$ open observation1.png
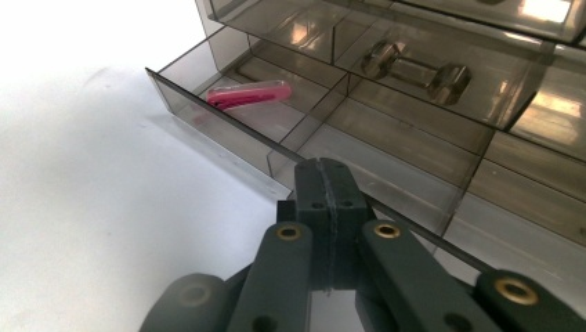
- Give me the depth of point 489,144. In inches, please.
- 5.6 in
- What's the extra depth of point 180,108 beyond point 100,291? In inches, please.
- 2.1 in
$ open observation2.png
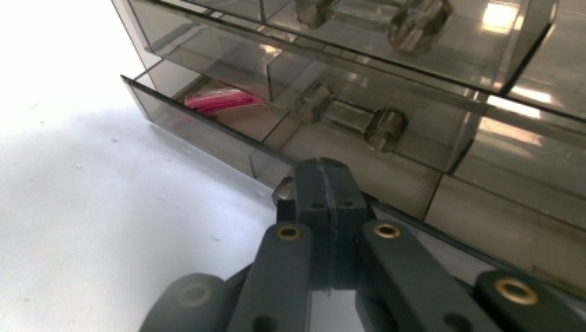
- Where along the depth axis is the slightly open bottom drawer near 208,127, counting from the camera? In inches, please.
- 5.5 in
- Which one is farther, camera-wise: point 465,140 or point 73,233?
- Point 73,233
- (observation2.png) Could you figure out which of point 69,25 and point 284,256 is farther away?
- Point 69,25
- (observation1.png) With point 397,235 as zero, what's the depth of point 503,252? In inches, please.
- 2.0 in
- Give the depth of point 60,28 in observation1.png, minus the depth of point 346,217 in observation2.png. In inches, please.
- 6.4 in
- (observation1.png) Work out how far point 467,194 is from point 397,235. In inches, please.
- 3.3 in
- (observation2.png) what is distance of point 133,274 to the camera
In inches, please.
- 4.8 in
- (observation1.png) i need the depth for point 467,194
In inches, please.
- 5.1 in
